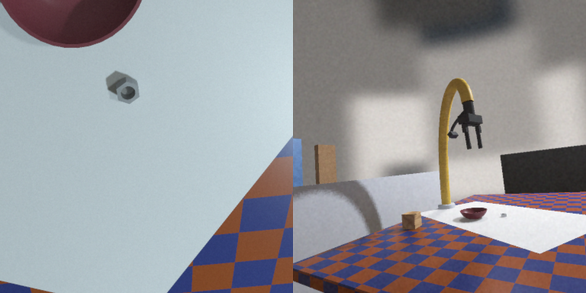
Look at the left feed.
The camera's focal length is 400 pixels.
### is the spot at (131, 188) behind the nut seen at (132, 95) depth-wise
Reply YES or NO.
YES

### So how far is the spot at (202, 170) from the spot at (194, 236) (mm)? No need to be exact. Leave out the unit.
98

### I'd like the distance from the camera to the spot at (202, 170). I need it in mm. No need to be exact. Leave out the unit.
431

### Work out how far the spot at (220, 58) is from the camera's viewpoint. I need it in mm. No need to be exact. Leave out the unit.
364

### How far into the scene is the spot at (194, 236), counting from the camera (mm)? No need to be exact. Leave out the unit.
485

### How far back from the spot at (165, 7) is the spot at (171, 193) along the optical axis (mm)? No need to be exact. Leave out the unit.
111

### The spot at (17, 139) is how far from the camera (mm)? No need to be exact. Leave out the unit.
380

